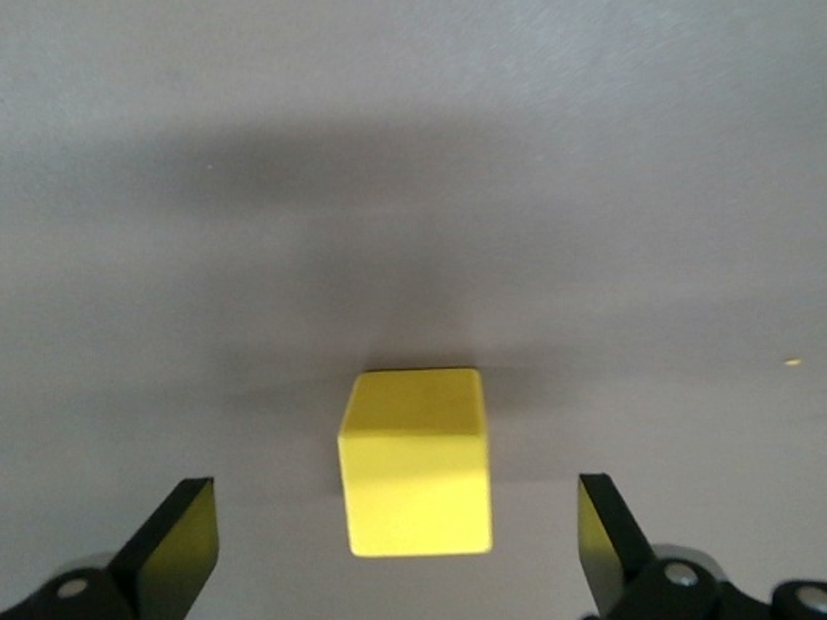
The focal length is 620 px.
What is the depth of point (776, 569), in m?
0.269
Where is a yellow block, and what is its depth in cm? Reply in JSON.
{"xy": [414, 426], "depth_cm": 21.1}
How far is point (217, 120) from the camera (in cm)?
22.3
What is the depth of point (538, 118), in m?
0.220
